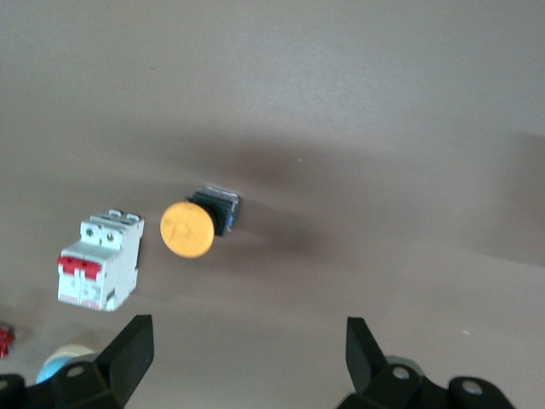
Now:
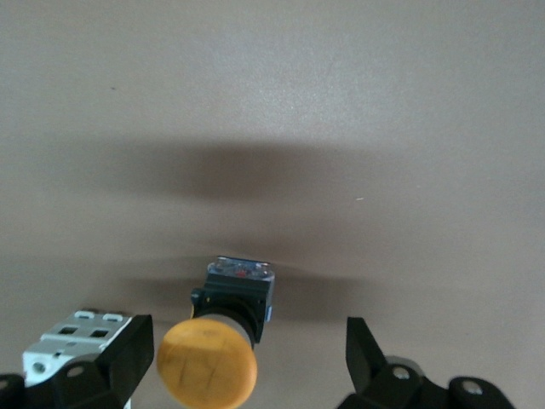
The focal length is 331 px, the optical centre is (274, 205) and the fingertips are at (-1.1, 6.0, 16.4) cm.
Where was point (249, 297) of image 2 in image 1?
[219, 207]
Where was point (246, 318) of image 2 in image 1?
[213, 213]
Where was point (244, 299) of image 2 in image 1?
[214, 206]
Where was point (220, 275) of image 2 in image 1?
[204, 194]
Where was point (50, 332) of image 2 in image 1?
[95, 216]
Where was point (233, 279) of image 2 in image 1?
[212, 197]
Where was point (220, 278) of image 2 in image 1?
[204, 195]
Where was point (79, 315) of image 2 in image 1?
[112, 213]
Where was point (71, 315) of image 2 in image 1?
[107, 211]
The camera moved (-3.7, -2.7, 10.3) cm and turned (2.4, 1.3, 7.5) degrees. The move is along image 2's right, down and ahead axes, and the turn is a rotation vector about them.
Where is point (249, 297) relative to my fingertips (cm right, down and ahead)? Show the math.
Same point in image 1: (219, 207)
Lens distortion: small
Without the rotation = (219, 207) rotated by (-2.4, -1.3, -7.5) degrees = (213, 229)
Parallax in y = 229 - 297 = -68 px
Pixels from centre = 229 - 205 = 24 px
Depth = (focal length * move down - pixels from centre * move ahead) / parallax = (331 * (-2.7) - 24 * 10.3) / (-68) = (-893.7 - 247.2) / (-68) = -1140.9 / (-68) = 16.8 cm
Right of the camera = (x - centre x) * depth / focal length = (249 - 274) * 16.8 / 331 = -1.3 cm
Down from the camera = (y - centre y) * depth / focal length = (297 - 205) * 16.8 / 331 = 4.7 cm
From the fingertips = (right, down, depth) - fingertips = (-1.3, 4.7, 16.8) - (-1.1, 6.0, 16.4) = (-0.2, -1.3, 0.4) cm
Would the fingertips close on that exact spot? maybe
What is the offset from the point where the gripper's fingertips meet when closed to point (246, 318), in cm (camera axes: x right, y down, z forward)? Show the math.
Same point in image 1: (213, 213)
Lens distortion: small
Without the rotation = (213, 213) rotated by (-2.4, -1.3, -7.5) degrees = (208, 235)
Parallax in y = 235 - 318 = -83 px
Pixels from centre = 235 - 205 = 30 px
Depth = (focal length * move down - pixels from centre * move ahead) / parallax = (331 * (-2.7) - 30 * 10.3) / (-83) = (-893.7 - 309) / (-83) = -1202.7 / (-83) = 14.5 cm
Right of the camera = (x - centre x) * depth / focal length = (246 - 274) * 14.5 / 331 = -1.2 cm
Down from the camera = (y - centre y) * depth / focal length = (318 - 205) * 14.5 / 331 = 5.0 cm
From the fingertips = (right, down, depth) - fingertips = (-1.2, 5.0, 14.5) - (-1.1, 6.0, 16.4) = (-0.1, -1.0, -1.9) cm
Would the fingertips close on that exact spot? maybe
